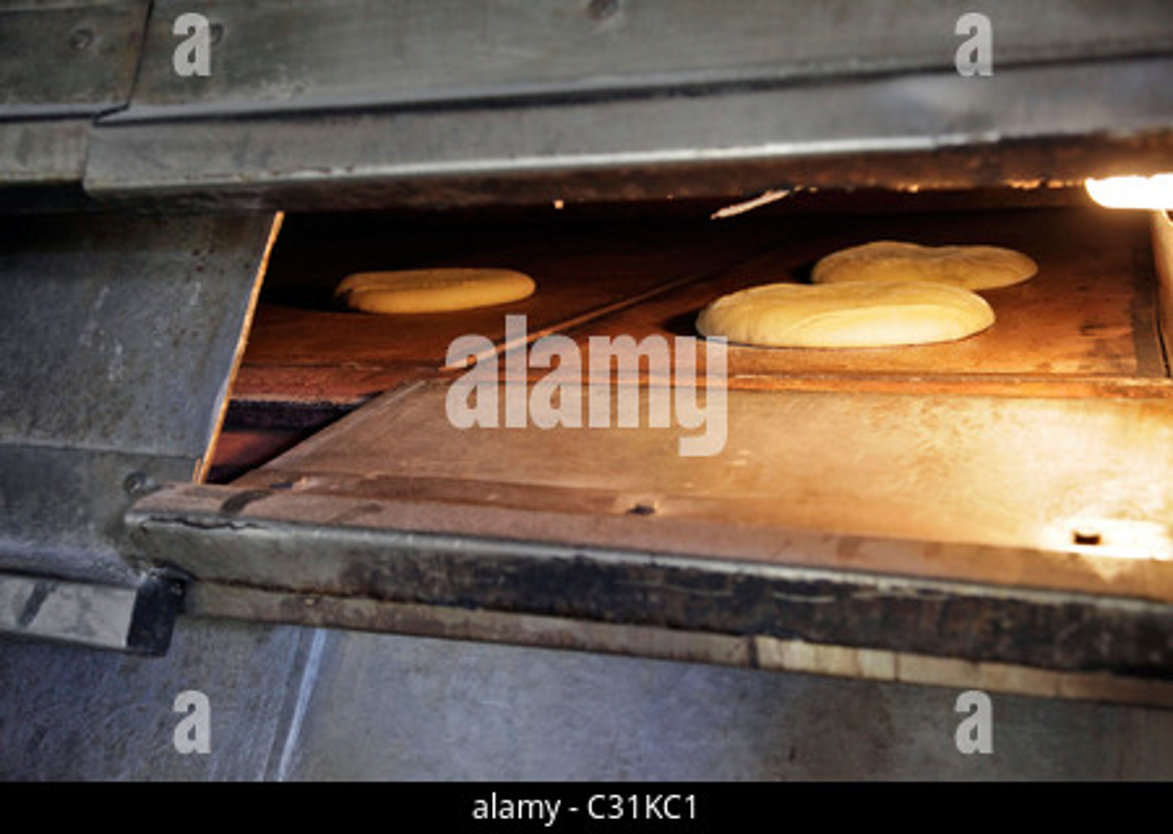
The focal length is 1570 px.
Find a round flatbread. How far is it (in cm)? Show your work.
Location: (845, 314)
Endpoints: (697, 319), (991, 311)
Size in pixels = sqrt((991 - 697)**2 + (319 - 311)**2) = 294 px
True size ~ 27.0 cm
Depth = focal length * true size / size in pixels = 1570 * 27.0 / 294 = 144.2 cm
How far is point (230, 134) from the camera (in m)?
1.02
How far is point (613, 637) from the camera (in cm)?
96.9
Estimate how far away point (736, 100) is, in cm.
94.5
